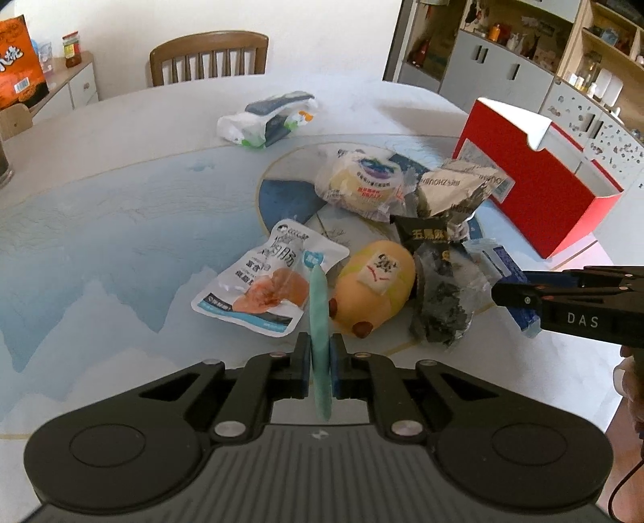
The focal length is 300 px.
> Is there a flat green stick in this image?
yes
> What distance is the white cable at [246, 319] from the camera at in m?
not visible
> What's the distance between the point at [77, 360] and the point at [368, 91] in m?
around 0.656 m
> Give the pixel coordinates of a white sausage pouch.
[261, 278]
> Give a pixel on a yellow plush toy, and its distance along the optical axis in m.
[378, 289], 0.170 m
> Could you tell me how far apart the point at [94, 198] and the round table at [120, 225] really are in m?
around 0.070 m
